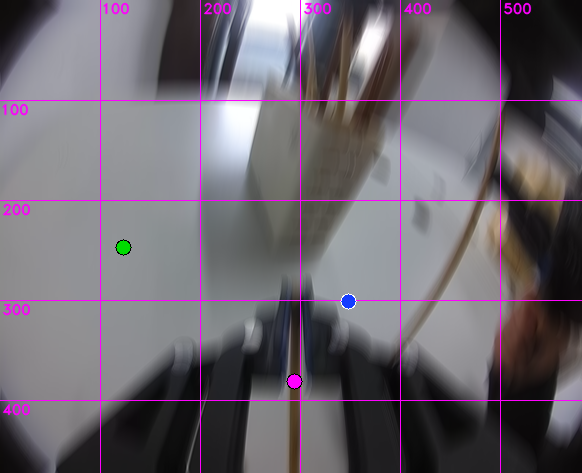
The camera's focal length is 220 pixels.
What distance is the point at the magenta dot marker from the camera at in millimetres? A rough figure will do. 106
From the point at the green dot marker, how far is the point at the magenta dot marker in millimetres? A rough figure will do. 232
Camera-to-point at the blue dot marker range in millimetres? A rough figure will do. 251
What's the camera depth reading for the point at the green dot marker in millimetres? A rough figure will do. 204
